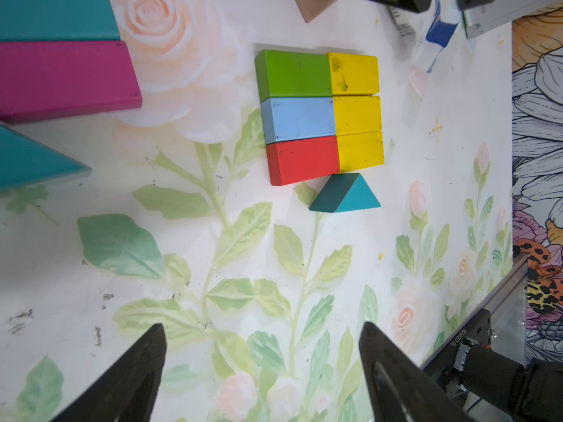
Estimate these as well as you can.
1. What depth would a depth sensor at the camera report for the green block located at <294, 75> (metres)?
Around 0.175 meters.
2. How much further from the camera does the small teal triangle located at <350, 196> appear to be than the teal block located at <31, 18> (metres)?
Around 0.099 meters.
3. What's the depth to the magenta block located at <51, 76> (metres)?
Around 0.102 meters.
4. What's the distance from my viewpoint to the light blue block located at <299, 119> (metres)?
Around 0.180 meters.
5. The small teal triangle located at <350, 196> to the magenta block located at <51, 76>, how far (metres)?
Around 0.194 meters.
6. Is the separation between the red block located at <302, 159> and the camera under 0.4 meters?
Yes.
7. Please give distance of the green block located at <294, 75> from the light blue block located at <299, 119>. [metres]
Around 0.030 meters.
8. Of pixel <493, 155> and pixel <395, 217>, which lies nearer to the camera?
Pixel <395, 217>.
